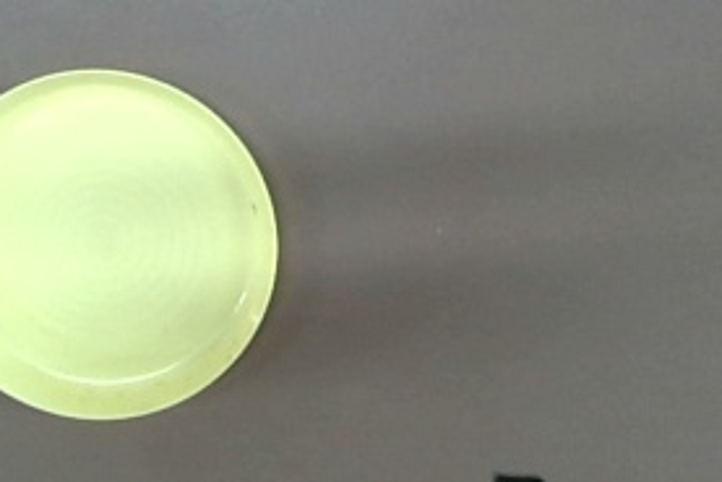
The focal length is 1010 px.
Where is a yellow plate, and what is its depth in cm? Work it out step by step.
Position in the image: (97, 214)
Endpoints: (97, 71), (97, 418)
Apparent size = 418 − 71 = 347 px
Real size ≈ 18.4 cm
Distance = focal length × real size / apparent size = 1010 × 18.4 / 347 = 53.6 cm
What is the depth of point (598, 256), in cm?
54.1
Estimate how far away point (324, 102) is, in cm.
53.1
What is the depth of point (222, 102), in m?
0.531
